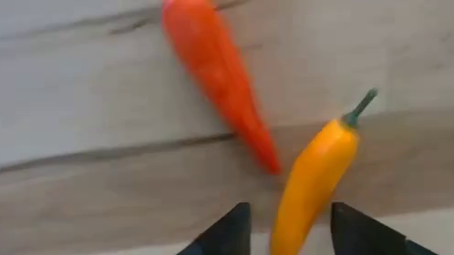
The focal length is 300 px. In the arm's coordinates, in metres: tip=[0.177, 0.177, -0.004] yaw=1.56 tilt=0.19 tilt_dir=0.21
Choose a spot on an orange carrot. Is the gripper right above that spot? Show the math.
Orange carrot: pixel (220, 67)
Going straight down, the gripper lands at: (298, 215)
Gap right in the image ≈ -0.024 m
Gap up in the image ≈ 0.055 m
Image right, in the arm's axes = (cos(yaw), sin(yaw)) = (cos(1.56), sin(1.56)) = (0.011, 1.000)
Image up, in the arm's axes = (-sin(yaw), cos(yaw)) = (-1.000, 0.011)
Move = gap right × image right + gap up × image up = -0.024 × (0.011, 1.000) + 0.055 × (-1.000, 0.011) = (-0.055, -0.023) m
New position = tip + move = (0.177, 0.177) + (-0.055, -0.023) = (0.122, 0.154) m
Length of the move = √((-0.055)² + (-0.023)²) = 0.060 m
Lined up (within 0.02 m)? 0.060 ≥ 0.02, so no
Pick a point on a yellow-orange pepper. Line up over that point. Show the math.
Yellow-orange pepper: pixel (311, 186)
Going straight down, the gripper lands at: (298, 215)
Gap right in the image ≈ 0.002 m
Gap up in the image ≈ 0.021 m
Image right, in the arm's axes = (cos(yaw), sin(yaw)) = (cos(1.56), sin(1.56)) = (0.011, 1.000)
Image up, in the arm's axes = (-sin(yaw), cos(yaw)) = (-1.000, 0.011)
Move = gap right × image right + gap up × image up = 0.002 × (0.011, 1.000) + 0.021 × (-1.000, 0.011) = (-0.021, 0.002) m
New position = tip + move = (0.177, 0.177) + (-0.021, 0.002) = (0.156, 0.179) m
Length of the move = √((-0.021)² + 0.002²) = 0.021 m
Already lined up (within 0.02 m)? 0.021 ≥ 0.02, so no
